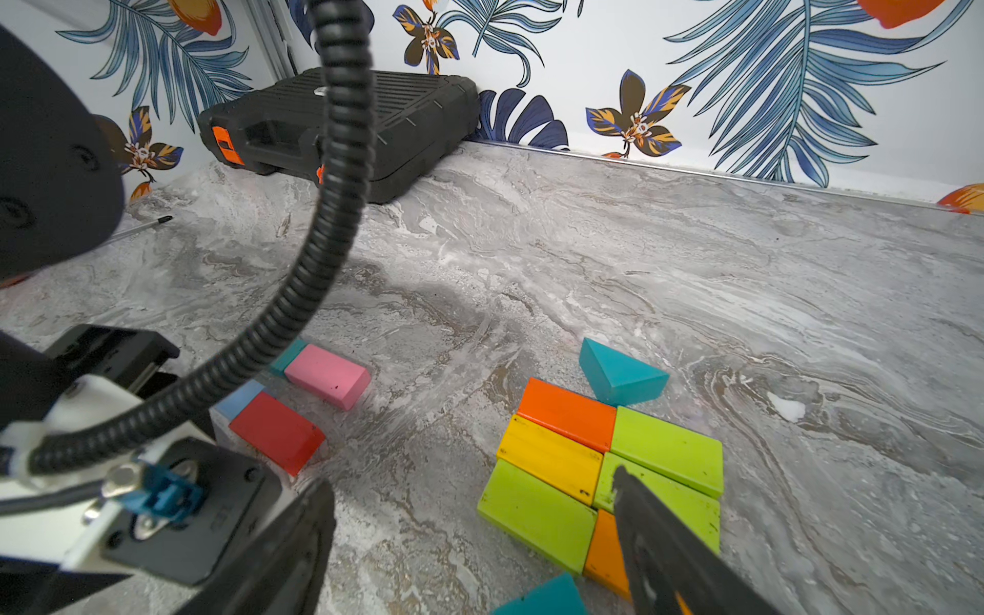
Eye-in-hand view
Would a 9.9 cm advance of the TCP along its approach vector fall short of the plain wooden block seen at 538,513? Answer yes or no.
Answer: no
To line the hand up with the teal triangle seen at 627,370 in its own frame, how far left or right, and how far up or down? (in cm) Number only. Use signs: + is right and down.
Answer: (9.9, 5.4)
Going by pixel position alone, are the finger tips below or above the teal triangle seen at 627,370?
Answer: below
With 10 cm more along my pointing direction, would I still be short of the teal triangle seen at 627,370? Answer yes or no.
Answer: yes
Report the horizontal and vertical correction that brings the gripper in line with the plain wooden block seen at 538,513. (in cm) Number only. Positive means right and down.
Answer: (3.3, 9.5)
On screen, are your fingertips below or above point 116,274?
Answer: below
